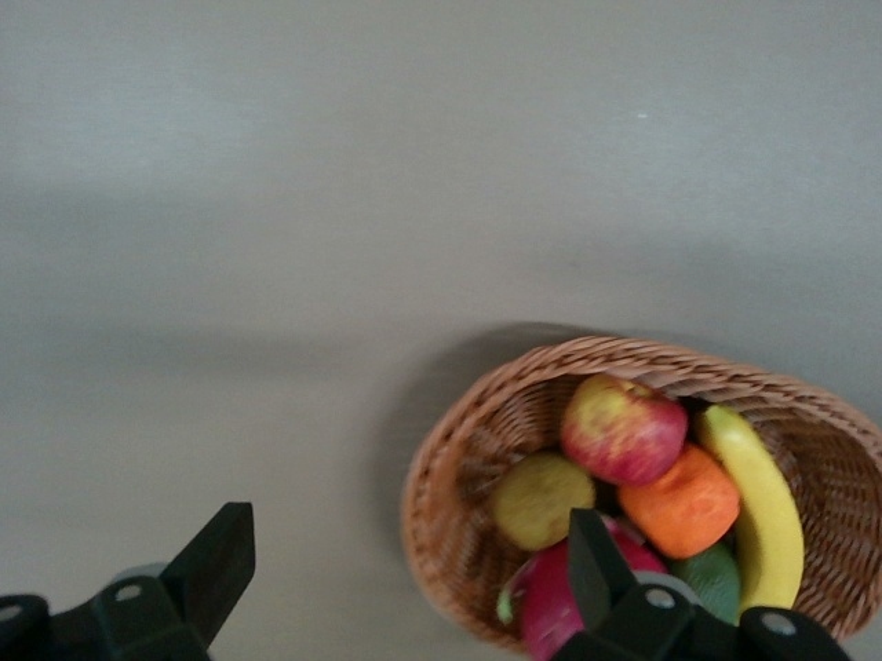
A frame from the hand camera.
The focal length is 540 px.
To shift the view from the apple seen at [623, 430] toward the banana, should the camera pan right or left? right
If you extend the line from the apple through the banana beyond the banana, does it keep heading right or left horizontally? right
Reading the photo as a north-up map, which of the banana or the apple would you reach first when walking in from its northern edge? the apple
